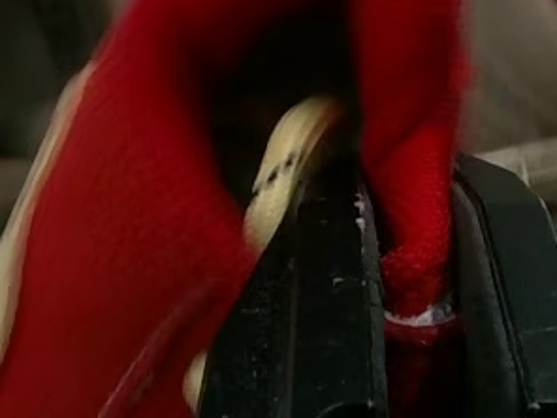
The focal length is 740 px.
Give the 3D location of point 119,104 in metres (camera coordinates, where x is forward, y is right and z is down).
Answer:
(0.096, -0.020, -0.013)

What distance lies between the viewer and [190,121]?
0.319ft

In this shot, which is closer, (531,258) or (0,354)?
(531,258)

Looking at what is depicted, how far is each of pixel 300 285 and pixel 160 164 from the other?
3.1 cm

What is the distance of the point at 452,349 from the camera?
0.073m

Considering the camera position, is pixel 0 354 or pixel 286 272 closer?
pixel 286 272

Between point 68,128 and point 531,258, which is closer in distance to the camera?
point 531,258

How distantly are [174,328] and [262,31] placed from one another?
0.038 m

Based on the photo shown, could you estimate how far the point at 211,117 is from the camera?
0.102 meters

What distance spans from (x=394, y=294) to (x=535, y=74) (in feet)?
0.445

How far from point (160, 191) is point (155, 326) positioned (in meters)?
0.016

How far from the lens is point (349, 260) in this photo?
0.239 ft

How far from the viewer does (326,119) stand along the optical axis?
92 mm

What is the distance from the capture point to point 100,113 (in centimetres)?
9.7

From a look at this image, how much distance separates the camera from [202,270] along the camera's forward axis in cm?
8.9

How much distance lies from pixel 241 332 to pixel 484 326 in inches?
0.87

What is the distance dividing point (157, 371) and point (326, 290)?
0.033 metres

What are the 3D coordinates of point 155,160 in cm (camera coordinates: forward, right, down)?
(9.5, -1.5, -0.6)

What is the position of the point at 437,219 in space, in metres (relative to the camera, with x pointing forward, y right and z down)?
(0.078, 0.017, 0.001)

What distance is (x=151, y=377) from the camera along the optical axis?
0.312ft

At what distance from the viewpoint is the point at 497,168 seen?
84 millimetres
